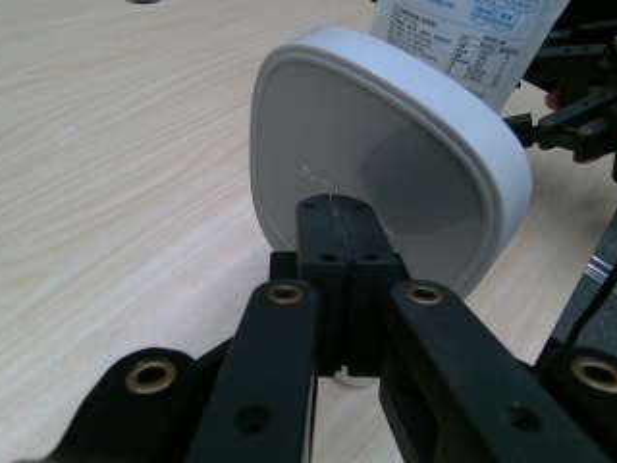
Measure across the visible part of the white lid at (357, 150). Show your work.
Real size ≈ 7.4 cm
Endpoints: (252, 123), (528, 194)
Size in pixels = √((528 - 252)² + (194 - 123)²) = 285 px
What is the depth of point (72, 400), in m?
0.201
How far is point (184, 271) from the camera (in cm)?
25.5
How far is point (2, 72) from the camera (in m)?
0.347
